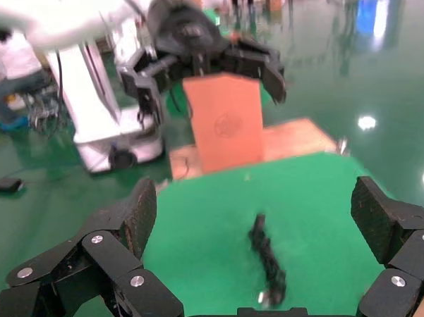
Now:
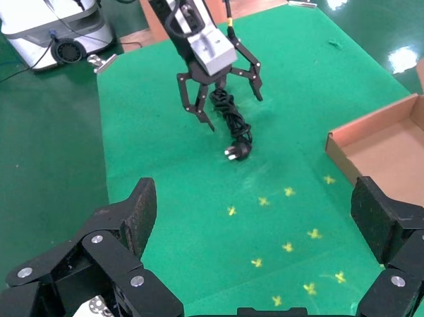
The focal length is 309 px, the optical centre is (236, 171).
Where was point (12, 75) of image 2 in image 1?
[71, 174]
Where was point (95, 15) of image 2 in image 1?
[152, 133]
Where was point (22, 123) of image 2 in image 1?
[68, 219]
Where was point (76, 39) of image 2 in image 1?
[131, 150]
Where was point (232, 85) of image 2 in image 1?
[268, 223]
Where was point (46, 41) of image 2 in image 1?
[106, 150]
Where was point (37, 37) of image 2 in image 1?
[100, 146]
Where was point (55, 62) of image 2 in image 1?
[109, 167]
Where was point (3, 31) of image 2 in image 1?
[75, 139]
